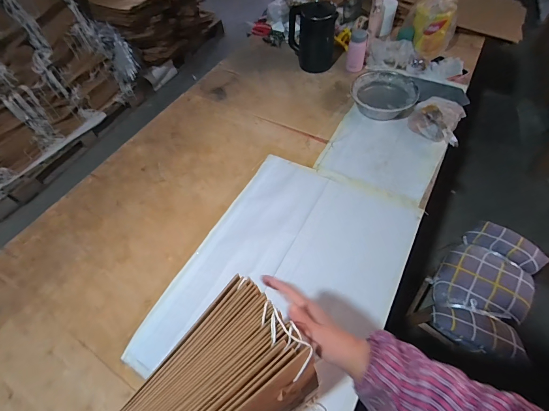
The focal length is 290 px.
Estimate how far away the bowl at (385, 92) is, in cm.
106.8
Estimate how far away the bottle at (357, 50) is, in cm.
118.8
